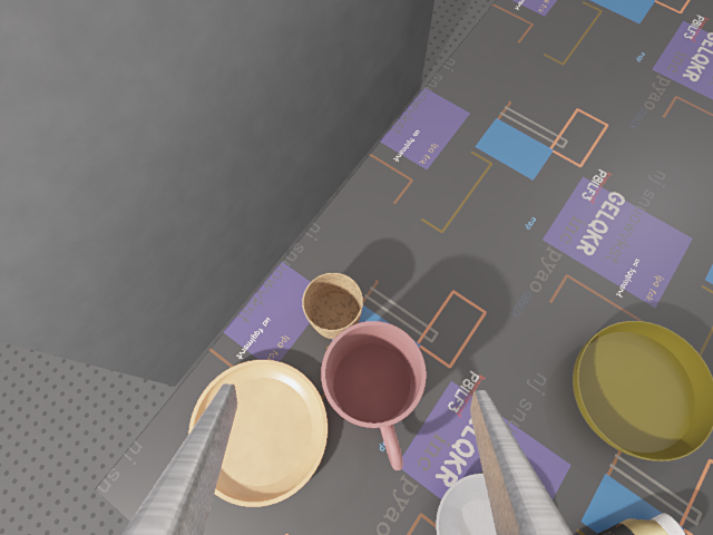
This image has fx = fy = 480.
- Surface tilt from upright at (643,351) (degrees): 90
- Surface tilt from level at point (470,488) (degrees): 46
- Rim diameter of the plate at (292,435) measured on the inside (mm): 132
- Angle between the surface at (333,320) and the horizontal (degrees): 0
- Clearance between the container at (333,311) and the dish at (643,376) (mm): 226
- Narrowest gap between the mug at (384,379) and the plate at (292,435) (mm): 10
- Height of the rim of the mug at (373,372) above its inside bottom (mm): 93
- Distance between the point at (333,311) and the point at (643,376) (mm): 335
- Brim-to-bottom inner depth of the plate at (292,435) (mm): 13
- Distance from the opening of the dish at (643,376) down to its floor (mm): 24
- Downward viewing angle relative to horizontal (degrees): 71
